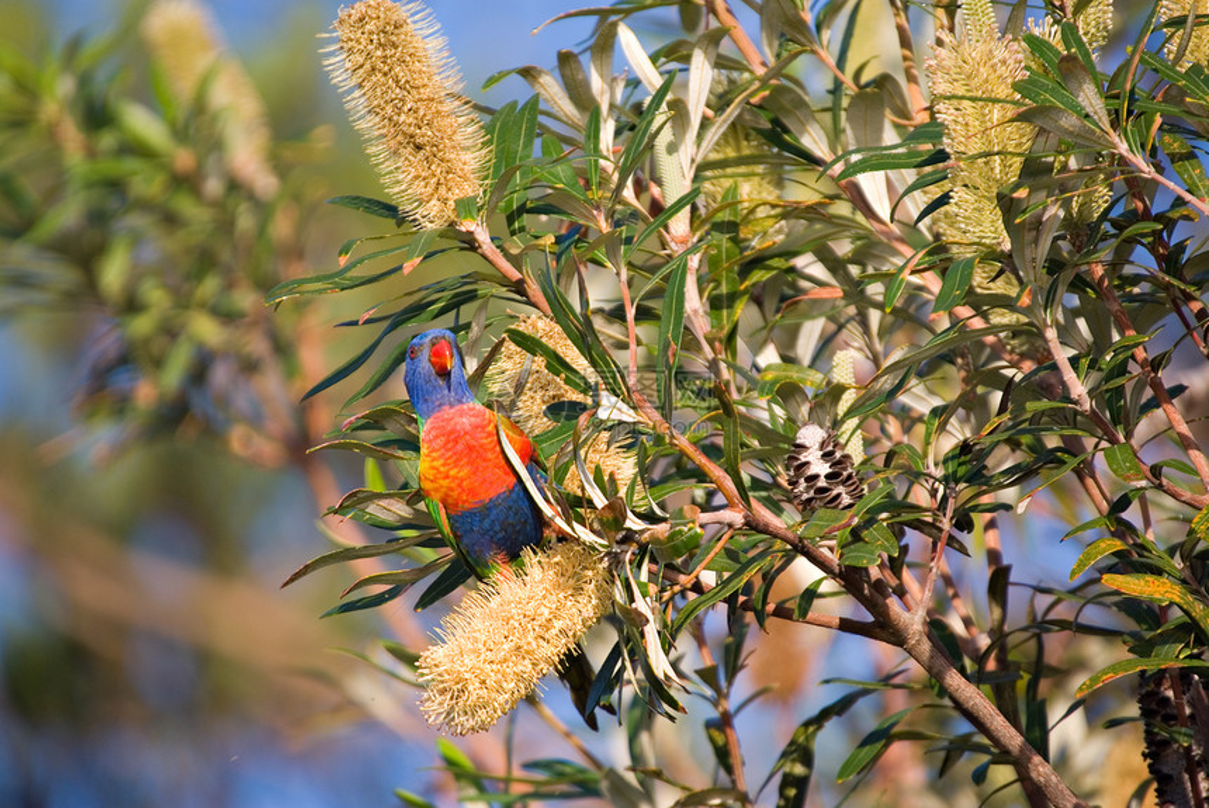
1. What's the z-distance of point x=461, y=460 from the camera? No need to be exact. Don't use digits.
Ninety-one centimetres.
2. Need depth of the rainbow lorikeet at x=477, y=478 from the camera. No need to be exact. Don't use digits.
Ninety-one centimetres.
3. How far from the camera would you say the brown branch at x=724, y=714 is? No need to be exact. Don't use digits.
One hundred two centimetres.
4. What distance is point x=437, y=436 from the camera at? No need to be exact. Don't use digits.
Ninety-one centimetres.
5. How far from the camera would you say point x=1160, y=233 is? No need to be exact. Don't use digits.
Eighty-three centimetres.
